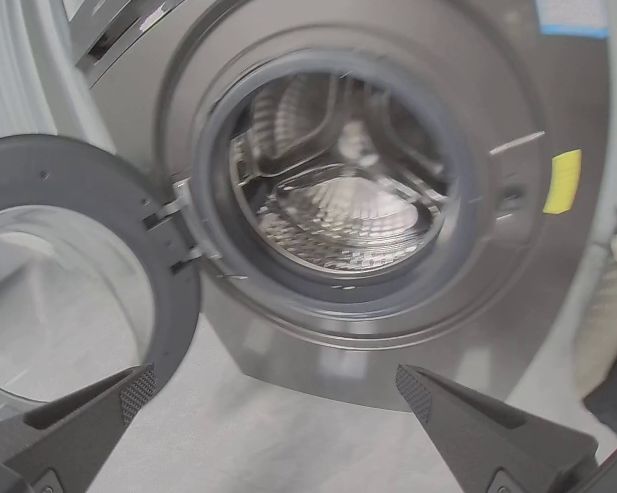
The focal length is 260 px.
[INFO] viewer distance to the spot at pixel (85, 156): 210 mm
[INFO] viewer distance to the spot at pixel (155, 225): 291 mm
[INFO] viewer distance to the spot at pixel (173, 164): 298 mm
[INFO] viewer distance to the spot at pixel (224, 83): 216 mm
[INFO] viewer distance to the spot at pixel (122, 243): 265 mm
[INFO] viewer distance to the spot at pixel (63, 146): 190 mm
